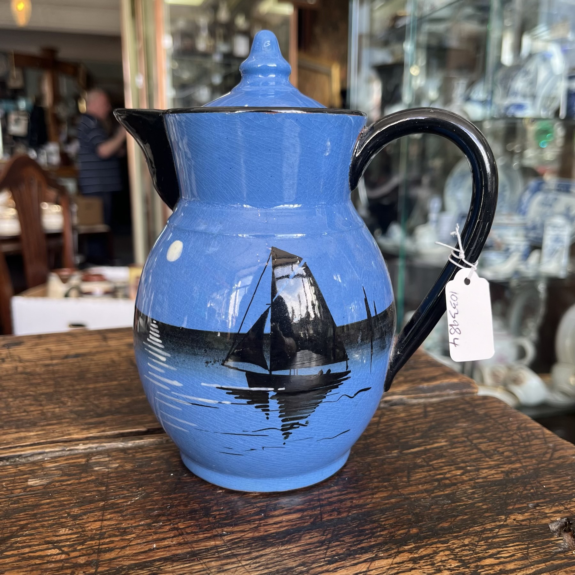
* **est. distance the jug lid at (x=265, y=79) to the white price tag at (x=469, y=317):** 131 millimetres.
* **the blue ceramic jug tip-to-tip length:** 173 millimetres.
* **the white price tag at (x=469, y=317) max extent:** 39 millimetres.
* **the white price tag at (x=469, y=317) physical width:** 18 millimetres.
* **farther from camera (the white price tag at (x=469, y=317) vs the white ceramic cup at (x=510, y=350)):** The white ceramic cup.
